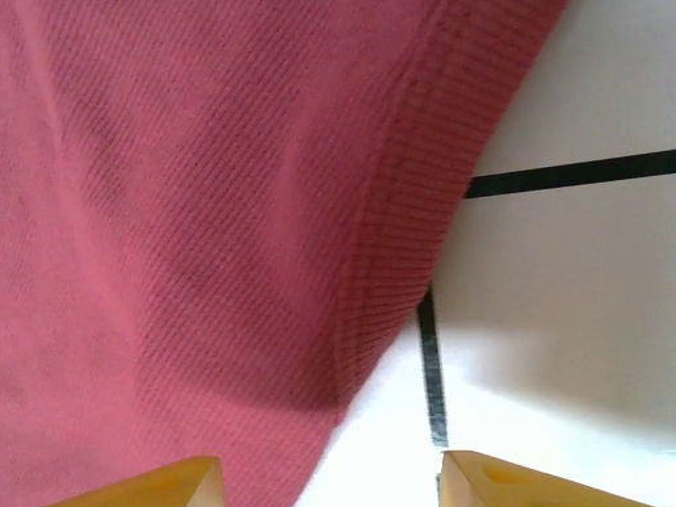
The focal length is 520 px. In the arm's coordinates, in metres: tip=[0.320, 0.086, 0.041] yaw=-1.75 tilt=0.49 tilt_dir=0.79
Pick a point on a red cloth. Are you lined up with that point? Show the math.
Red cloth: at (183, 181)
Spot straight below the gripper: (383, 411)
Offset right in the image ≈ -0.044 m
Offset up in the image ≈ 0.054 m
Image right, in the arm's axes = (cos(yaw), sin(yaw)) = (cos(-1.75), sin(-1.75)) = (-0.178, -0.984)
Image up, in the arm's axes = (-sin(yaw), cos(yaw)) = (0.984, -0.178)
Move = offset right × image right + offset up × image up = -0.044 × (-0.178, -0.984) + 0.054 × (0.984, -0.178) = (0.061, 0.034) m
Goal = tip + move = (0.320, 0.086) + (0.061, 0.034) = (0.381, 0.120) m
Length of the move = √(0.061² + 0.034²) = 0.070 m
Lined up (within 0.02 m)? 0.070 ≥ 0.02, so no
